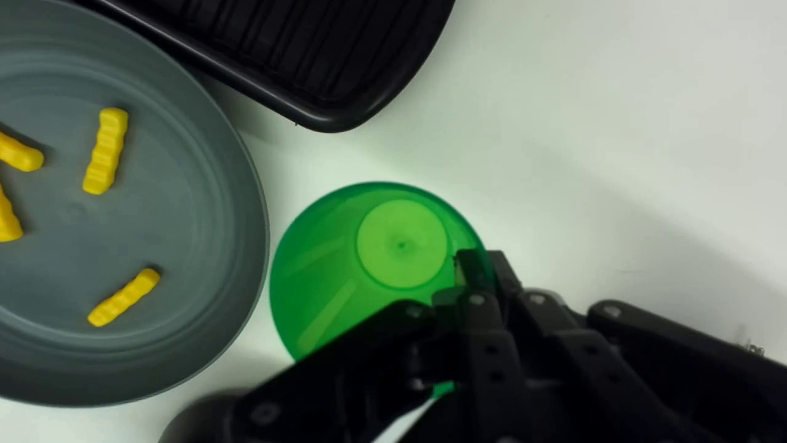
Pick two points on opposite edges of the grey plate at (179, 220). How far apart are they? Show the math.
Physical size ≈ 22.6 cm
Edges: (134, 34), (134, 399)
Size in the image = 399 − 34 = 365 px
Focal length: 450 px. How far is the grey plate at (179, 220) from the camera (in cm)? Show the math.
Depth = focal length × physical size / size in the image = 450 × 22.6 / 365 = 27.9 cm
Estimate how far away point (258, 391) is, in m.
0.09
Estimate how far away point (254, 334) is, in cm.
33.2
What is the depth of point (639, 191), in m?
0.32
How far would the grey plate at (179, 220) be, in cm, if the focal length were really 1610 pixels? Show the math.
Depth = focal length × physical size / size in the image = 1610 × 22.6 / 365 = 99.7 cm
